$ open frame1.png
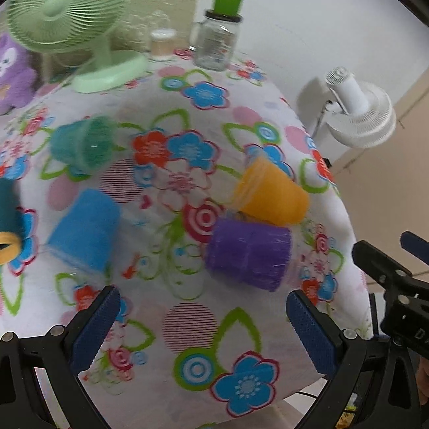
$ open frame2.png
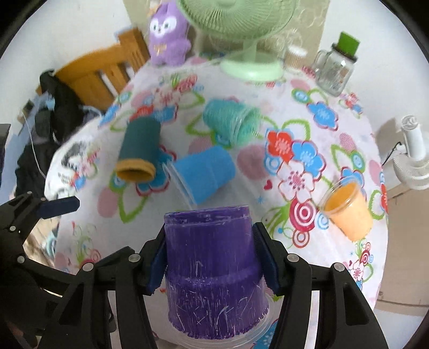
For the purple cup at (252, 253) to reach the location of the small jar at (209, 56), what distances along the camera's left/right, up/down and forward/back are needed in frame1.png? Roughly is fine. left by 3 cm, then up by 38 cm, then forward by 13 cm
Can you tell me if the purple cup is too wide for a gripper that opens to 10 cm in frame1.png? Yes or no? no
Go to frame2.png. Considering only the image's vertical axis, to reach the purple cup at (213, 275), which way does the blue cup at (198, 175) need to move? down
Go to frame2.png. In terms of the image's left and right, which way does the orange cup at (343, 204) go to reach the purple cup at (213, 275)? left
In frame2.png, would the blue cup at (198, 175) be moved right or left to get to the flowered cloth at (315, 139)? right
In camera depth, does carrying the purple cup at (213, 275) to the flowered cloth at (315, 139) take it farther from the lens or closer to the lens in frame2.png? farther
